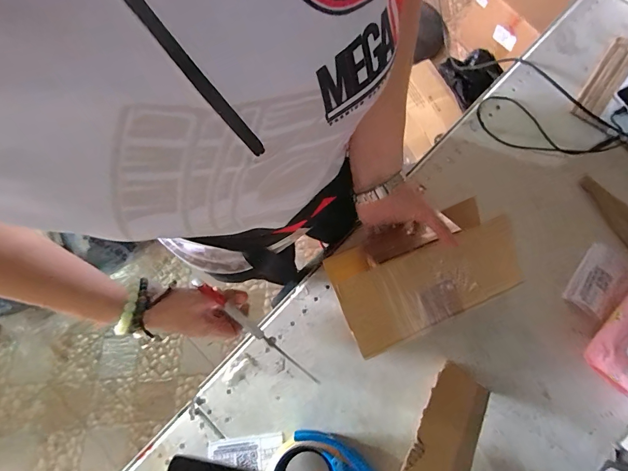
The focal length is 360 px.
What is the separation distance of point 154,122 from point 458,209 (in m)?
0.434

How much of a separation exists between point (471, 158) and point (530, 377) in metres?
0.365

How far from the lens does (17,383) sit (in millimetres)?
1324

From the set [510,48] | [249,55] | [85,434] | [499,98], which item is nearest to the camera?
[249,55]

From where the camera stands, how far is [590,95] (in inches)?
24.71

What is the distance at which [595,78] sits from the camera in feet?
2.102

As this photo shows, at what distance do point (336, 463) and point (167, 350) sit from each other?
3.504 feet

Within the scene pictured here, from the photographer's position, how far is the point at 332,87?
193 mm

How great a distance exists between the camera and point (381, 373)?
1.653 ft

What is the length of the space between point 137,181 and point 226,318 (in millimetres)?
323

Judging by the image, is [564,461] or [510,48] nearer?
[564,461]

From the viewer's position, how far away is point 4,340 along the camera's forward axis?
1365 millimetres

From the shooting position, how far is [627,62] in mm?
633

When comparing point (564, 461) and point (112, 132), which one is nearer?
point (112, 132)

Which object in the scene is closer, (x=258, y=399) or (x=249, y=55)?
(x=249, y=55)

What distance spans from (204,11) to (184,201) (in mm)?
104

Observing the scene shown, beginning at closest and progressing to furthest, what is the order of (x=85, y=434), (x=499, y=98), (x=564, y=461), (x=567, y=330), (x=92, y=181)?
(x=92, y=181)
(x=564, y=461)
(x=567, y=330)
(x=499, y=98)
(x=85, y=434)

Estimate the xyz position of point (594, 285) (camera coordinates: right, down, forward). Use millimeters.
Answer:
(410, 72, 479)

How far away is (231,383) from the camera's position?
525 mm

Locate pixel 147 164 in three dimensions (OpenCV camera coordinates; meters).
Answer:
(-0.081, -0.035, 0.186)

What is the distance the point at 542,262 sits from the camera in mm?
537

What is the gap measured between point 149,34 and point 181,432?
0.521 m

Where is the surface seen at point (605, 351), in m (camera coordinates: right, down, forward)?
(0.398, 0.158, 0.445)
